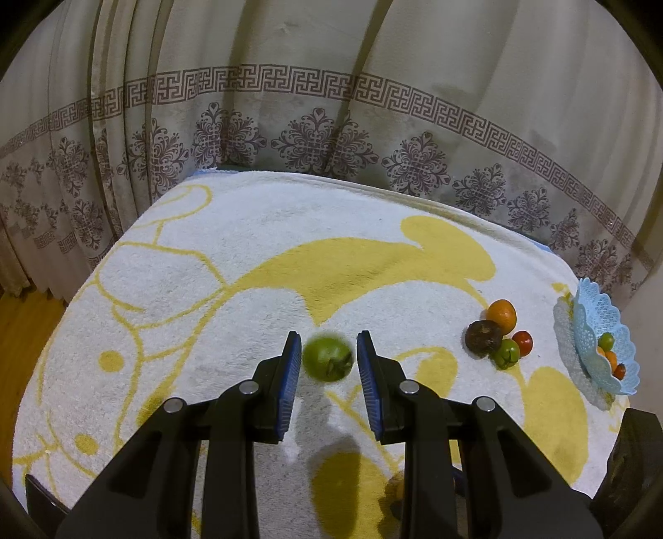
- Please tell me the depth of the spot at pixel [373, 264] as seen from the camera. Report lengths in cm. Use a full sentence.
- From the lens, the spot at pixel [373, 264] is about 26 cm away.
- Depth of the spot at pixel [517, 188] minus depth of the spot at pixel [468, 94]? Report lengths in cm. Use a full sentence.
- Along the optical axis, the spot at pixel [517, 188] is offset behind the spot at pixel [468, 94] by 11 cm.
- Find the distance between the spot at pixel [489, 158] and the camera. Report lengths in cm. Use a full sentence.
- The camera depth at the spot at pixel [489, 158] is 37 cm.
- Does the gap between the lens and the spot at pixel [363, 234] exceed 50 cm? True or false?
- false
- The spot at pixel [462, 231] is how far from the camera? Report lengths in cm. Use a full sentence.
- Seen from the camera, the spot at pixel [462, 231] lies at a depth of 37 cm.
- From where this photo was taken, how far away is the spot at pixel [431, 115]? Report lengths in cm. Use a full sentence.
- The spot at pixel [431, 115] appears at a camera distance of 34 cm.
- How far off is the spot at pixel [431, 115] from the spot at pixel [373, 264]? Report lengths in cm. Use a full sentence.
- The spot at pixel [373, 264] and the spot at pixel [431, 115] are 30 cm apart.
